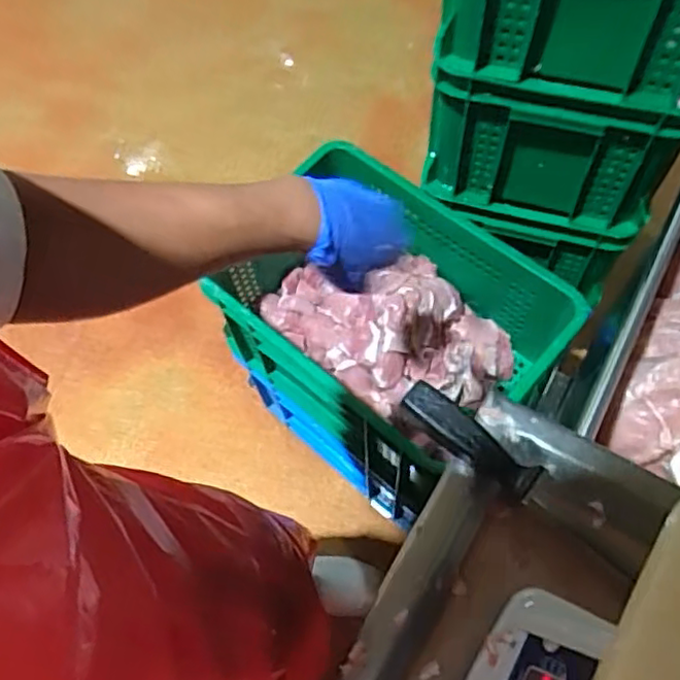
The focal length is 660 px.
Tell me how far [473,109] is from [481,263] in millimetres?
292

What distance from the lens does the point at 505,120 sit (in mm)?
922

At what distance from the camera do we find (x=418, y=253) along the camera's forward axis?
120.1 cm

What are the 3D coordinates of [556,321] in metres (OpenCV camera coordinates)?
(0.373, -0.031, 1.137)

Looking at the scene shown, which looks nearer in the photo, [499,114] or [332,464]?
[499,114]

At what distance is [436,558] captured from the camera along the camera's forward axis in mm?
506

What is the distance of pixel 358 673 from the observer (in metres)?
0.46

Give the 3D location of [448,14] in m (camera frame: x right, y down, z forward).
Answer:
(0.136, -0.406, 0.825)

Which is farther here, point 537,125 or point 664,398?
point 537,125

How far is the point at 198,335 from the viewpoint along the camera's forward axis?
1548 mm

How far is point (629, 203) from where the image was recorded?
1.03 m

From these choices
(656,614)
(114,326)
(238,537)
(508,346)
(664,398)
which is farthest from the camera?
(114,326)

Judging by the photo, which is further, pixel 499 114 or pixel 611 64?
pixel 499 114

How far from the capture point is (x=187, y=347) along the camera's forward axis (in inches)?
60.58

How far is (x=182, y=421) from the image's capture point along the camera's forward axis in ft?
4.91

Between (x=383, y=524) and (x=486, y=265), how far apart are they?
0.57 metres

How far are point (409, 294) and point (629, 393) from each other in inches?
15.91

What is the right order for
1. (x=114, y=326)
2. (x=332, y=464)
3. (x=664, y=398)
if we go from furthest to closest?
(x=114, y=326) > (x=332, y=464) > (x=664, y=398)

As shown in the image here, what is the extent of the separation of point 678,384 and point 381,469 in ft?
1.57

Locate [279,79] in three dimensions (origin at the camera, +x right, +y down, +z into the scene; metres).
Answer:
(-0.185, -0.800, 2.032)

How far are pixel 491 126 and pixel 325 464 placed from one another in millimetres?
784

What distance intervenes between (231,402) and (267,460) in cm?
15.7

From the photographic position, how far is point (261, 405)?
1.49m
